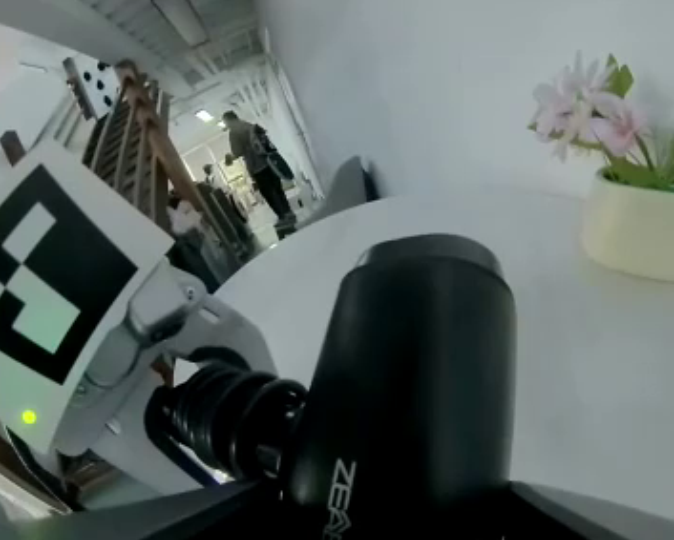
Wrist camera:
Prompt: In terms of distance from the camera, by what margin does the point at (373, 107) exceed the point at (531, 100)?
Response: 65.6 cm more distance.

Prompt: Could you check if the point at (348, 474) is closer to the camera than 18 cm? (Y/N)
Response: Y

Prompt: What depth would a depth sensor at the camera report for the point at (548, 273)?
Response: Its depth is about 23.0 cm.

Prompt: What depth does the camera see the point at (180, 134) at?
Response: Somewhere near 375.0 cm.

Prompt: Can you tell how far the point at (573, 111) is from the camera?
Response: 20.2 cm or so.

